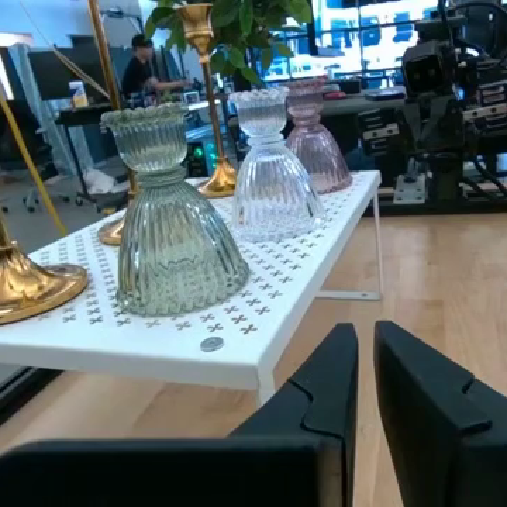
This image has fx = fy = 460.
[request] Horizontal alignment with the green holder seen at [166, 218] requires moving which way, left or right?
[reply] Left.
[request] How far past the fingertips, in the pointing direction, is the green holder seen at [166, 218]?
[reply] 11.2 cm ahead.
